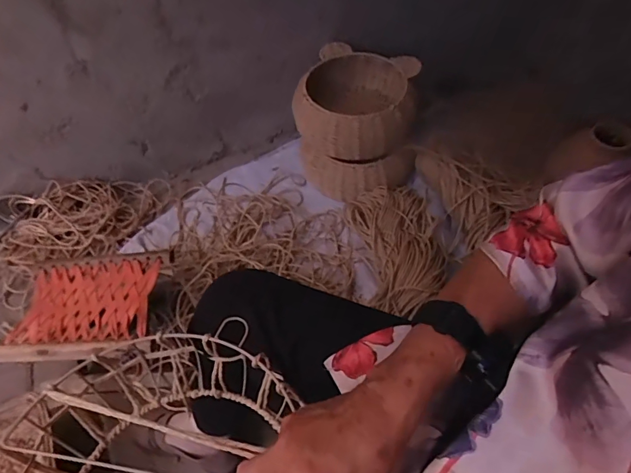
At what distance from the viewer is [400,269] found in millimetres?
945

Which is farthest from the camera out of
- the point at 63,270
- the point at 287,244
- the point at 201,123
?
the point at 201,123

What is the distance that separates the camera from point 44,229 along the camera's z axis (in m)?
1.16

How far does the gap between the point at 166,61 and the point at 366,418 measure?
103.1 cm

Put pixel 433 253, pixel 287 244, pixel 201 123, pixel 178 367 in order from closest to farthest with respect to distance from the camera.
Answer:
pixel 178 367, pixel 433 253, pixel 287 244, pixel 201 123

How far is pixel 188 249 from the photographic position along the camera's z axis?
1.10 m

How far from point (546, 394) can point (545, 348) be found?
3.0cm

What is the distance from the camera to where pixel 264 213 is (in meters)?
1.15

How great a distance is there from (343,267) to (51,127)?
805mm

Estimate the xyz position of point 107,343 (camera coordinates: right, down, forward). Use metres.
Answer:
(-0.369, 0.190, 0.765)

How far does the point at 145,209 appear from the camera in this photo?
1.23 m

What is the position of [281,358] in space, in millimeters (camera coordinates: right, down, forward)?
(-35, 126, 442)

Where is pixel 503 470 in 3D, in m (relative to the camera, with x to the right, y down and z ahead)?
(0.115, 0.144, 0.264)

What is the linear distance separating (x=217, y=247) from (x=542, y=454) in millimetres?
945

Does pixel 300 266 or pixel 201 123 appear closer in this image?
pixel 300 266

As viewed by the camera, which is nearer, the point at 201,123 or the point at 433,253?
the point at 433,253

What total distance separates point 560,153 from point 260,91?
2.685ft

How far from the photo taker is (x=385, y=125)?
107.9cm

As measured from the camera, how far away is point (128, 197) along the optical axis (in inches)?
48.09

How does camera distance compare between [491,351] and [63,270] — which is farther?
[63,270]

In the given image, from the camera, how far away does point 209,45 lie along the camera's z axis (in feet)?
3.51

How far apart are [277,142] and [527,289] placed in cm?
117.7

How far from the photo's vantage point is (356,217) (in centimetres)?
109.4
